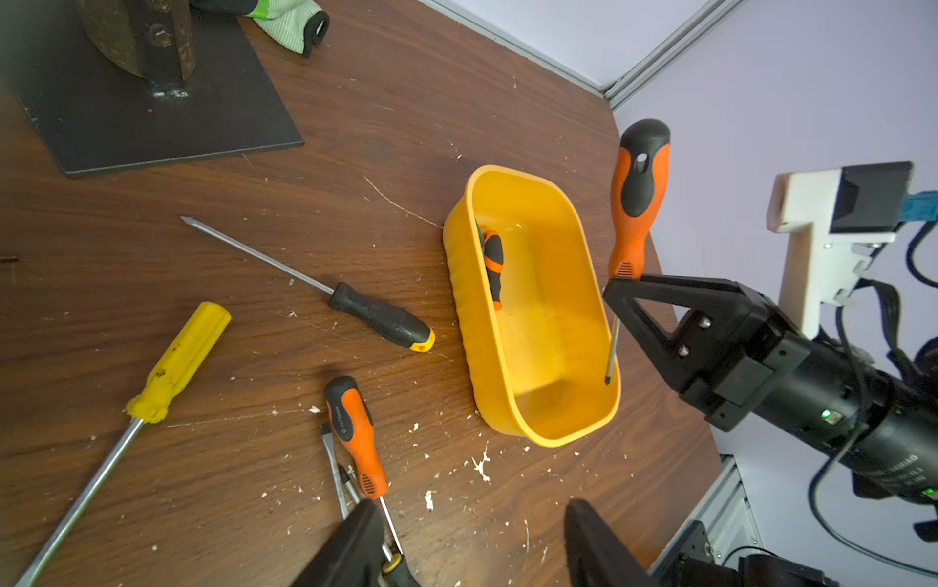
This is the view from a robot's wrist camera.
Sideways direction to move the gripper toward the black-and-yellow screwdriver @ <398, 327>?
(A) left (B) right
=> (A) left
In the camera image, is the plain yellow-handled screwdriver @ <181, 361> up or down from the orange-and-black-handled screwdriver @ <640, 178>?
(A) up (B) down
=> (B) down
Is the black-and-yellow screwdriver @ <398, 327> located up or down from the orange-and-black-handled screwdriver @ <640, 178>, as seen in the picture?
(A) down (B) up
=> (A) down
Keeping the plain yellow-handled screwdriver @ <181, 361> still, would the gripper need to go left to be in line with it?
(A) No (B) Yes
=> (B) Yes
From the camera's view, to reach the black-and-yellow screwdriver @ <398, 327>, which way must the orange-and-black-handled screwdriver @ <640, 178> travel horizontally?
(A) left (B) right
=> (A) left
